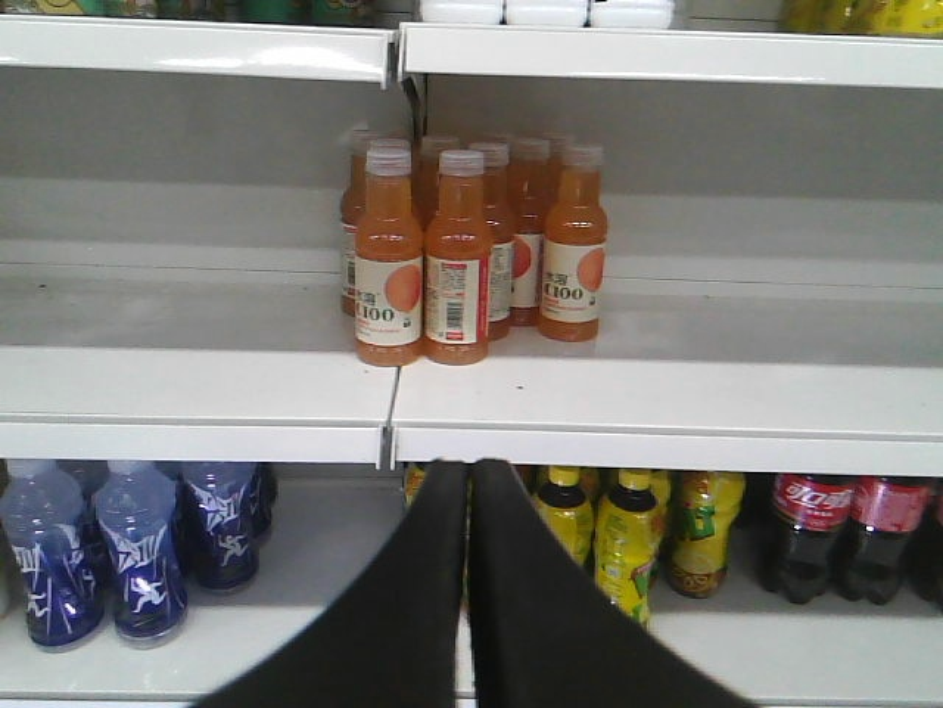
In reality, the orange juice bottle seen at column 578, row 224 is 5.8 cm wide.
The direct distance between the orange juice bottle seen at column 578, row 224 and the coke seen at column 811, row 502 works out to 38.6 cm.
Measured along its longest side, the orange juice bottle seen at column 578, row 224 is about 19.4 cm.
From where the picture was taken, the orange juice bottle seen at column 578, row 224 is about 71.9 cm away.
